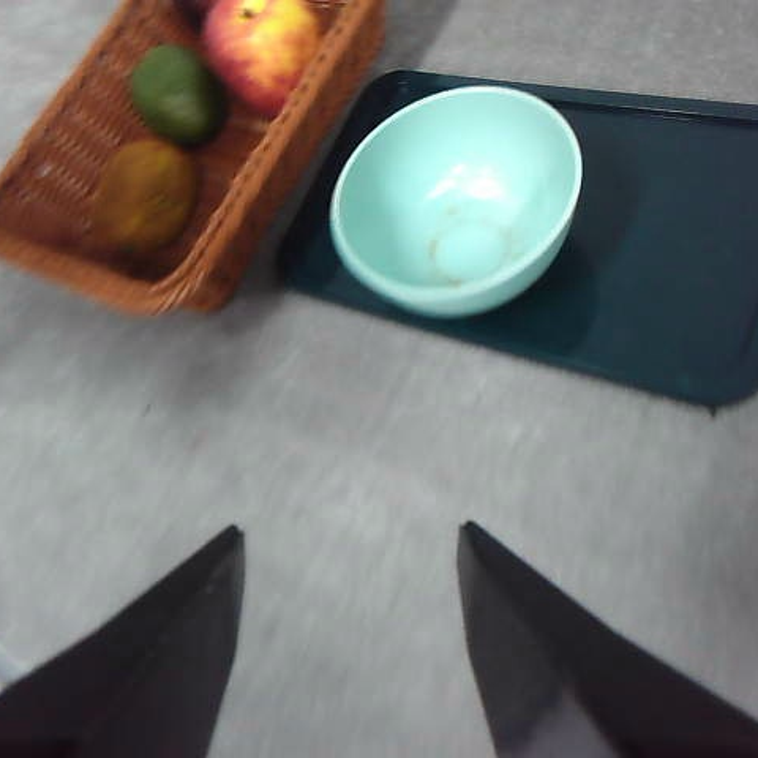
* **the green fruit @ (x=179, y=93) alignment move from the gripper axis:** left by 10.6 centimeters, then up by 7.5 centimeters
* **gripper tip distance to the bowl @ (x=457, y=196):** 30.8 centimeters
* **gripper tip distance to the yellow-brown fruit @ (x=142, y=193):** 37.1 centimeters
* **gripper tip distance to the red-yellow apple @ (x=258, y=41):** 37.5 centimeters
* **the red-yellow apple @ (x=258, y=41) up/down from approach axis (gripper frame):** up by 10.4 centimeters
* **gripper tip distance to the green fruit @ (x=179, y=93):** 40.5 centimeters
